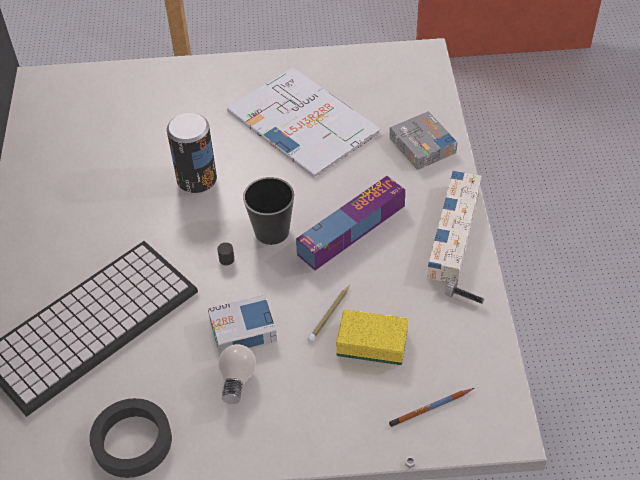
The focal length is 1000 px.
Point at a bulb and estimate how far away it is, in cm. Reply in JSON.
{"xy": [235, 371], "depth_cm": 134.4}
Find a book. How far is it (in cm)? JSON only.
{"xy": [304, 121], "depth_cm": 170.2}
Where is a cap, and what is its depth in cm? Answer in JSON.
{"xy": [226, 253], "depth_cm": 149.7}
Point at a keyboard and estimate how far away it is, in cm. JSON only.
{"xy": [88, 325], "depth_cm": 143.0}
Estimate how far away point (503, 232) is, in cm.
235.5
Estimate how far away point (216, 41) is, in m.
2.839
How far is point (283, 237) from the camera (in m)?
1.536
